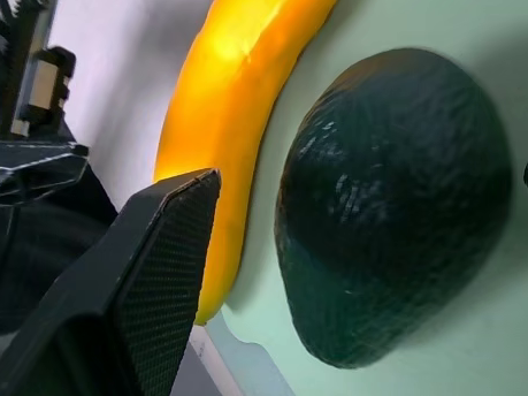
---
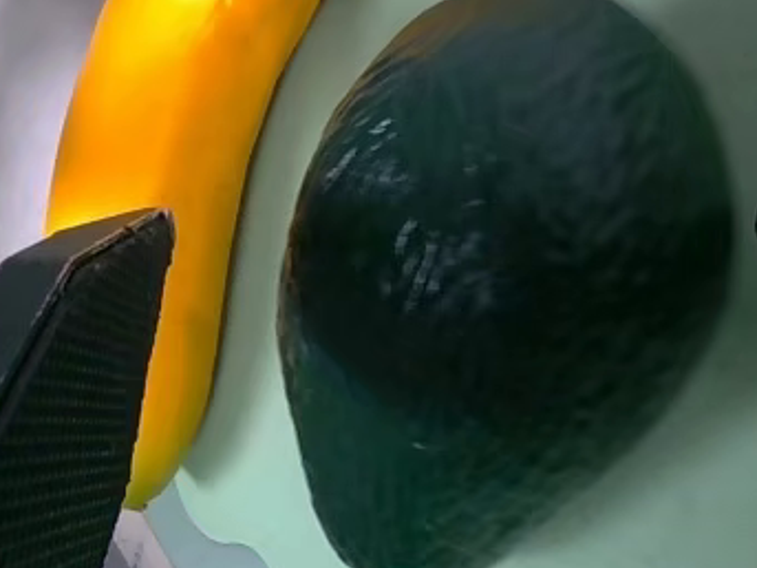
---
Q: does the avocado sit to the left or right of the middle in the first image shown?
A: Right
